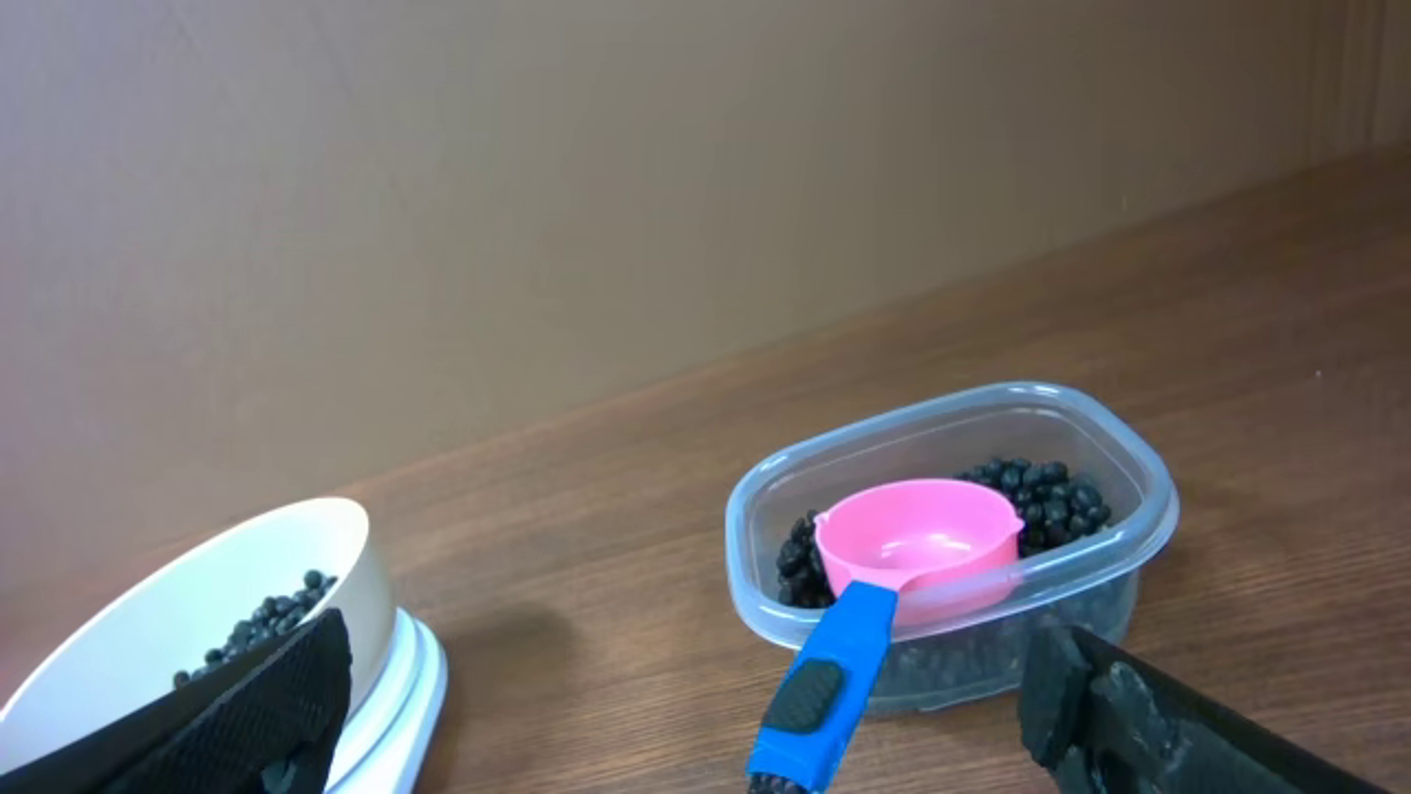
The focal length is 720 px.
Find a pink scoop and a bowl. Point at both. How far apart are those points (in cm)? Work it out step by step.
Pink scoop: pixel (918, 532), depth ≈ 29.5 cm
Bowl: pixel (144, 640), depth ≈ 37.3 cm
Difference in the image plane ≈ 39.0 cm
Depth difference = 37.3 − 29.5 = 7.8 cm
Total distance = √(difference in the image plane² + depth difference²) = √(39.0² + 7.8²) = 39.8 cm
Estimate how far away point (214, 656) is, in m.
0.385
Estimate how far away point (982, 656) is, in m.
0.252
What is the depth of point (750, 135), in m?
0.551
